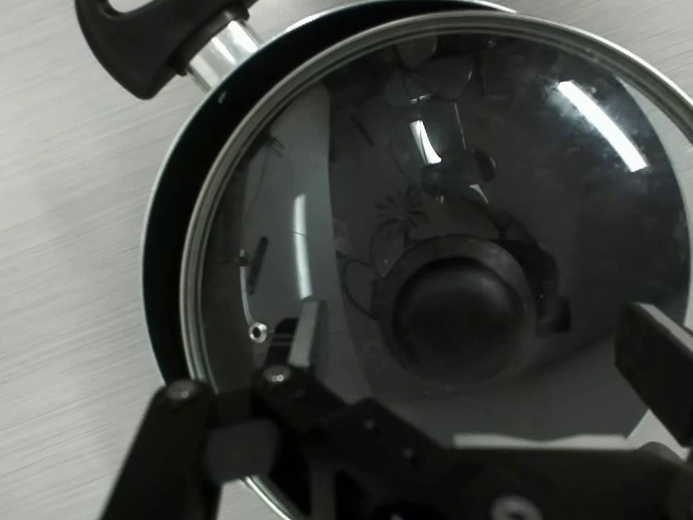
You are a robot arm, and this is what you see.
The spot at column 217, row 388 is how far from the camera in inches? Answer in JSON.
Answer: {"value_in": 9.7}
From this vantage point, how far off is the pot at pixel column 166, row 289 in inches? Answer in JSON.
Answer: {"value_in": 9.3}
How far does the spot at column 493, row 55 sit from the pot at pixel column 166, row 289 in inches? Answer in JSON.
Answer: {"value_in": 6.8}
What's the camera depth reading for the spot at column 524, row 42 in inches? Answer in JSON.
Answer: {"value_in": 8.4}
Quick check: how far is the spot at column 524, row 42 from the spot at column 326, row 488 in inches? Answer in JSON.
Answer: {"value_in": 7.5}
